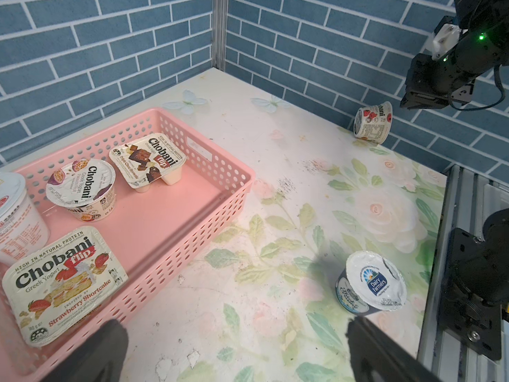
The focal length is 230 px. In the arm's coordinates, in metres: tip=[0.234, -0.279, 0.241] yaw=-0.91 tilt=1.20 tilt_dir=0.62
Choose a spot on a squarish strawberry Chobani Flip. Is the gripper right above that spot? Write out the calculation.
Squarish strawberry Chobani Flip: pixel (57, 284)
Spot straight below the gripper: (215, 380)
Error right in the image ~ -0.193 m
Error up in the image ~ 0.079 m
Image right, in the arm's axes = (cos(yaw), sin(yaw)) = (cos(-0.91), sin(-0.91)) = (0.614, -0.790)
Image up, in the arm's axes = (-sin(yaw), cos(yaw)) = (0.790, 0.614)
Move = error right * image right + error up * image up = -0.193 * (0.614, -0.790) + 0.079 * (0.790, 0.614) = (-0.056, 0.201) m
New position = tip + move = (0.234, -0.279) + (-0.056, 0.201) = (0.178, -0.078) m
Distance to move = sqrt((-0.056)**2 + 0.201**2) = 0.209 m
Lined up (within 0.02 m)? 0.209 >= 0.02, so no
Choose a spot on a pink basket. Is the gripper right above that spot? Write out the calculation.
Pink basket: pixel (161, 225)
Spot straight below the gripper: (215, 380)
Error right in the image ~ -0.100 m
Error up in the image ~ 0.188 m
Image right, in the arm's axes = (cos(yaw), sin(yaw)) = (cos(-0.91), sin(-0.91)) = (0.614, -0.790)
Image up, in the arm's axes = (-sin(yaw), cos(yaw)) = (0.790, 0.614)
Move = error right * image right + error up * image up = -0.100 * (0.614, -0.790) + 0.188 * (0.790, 0.614) = (0.087, 0.194) m
New position = tip + move = (0.234, -0.279) + (0.087, 0.194) = (0.321, -0.085) m
Distance to move = sqrt(0.087**2 + 0.194**2) = 0.213 m
Lined up (within 0.02 m)? 0.213 >= 0.02, so no
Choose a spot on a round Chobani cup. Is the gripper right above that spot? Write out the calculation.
Round Chobani cup: pixel (80, 186)
Spot straight below the gripper: (215, 380)
Error right in the image ~ -0.217 m
Error up in the image ~ 0.210 m
Image right, in the arm's axes = (cos(yaw), sin(yaw)) = (cos(-0.91), sin(-0.91)) = (0.614, -0.790)
Image up, in the arm's axes = (-sin(yaw), cos(yaw)) = (0.790, 0.614)
Move = error right * image right + error up * image up = -0.217 * (0.614, -0.790) + 0.210 * (0.790, 0.614) = (0.033, 0.300) m
New position = tip + move = (0.234, -0.279) + (0.033, 0.300) = (0.267, 0.021) m
Distance to move = sqrt(0.033**2 + 0.300**2) = 0.302 m
Lined up (within 0.02 m)? 0.302 >= 0.02, so no
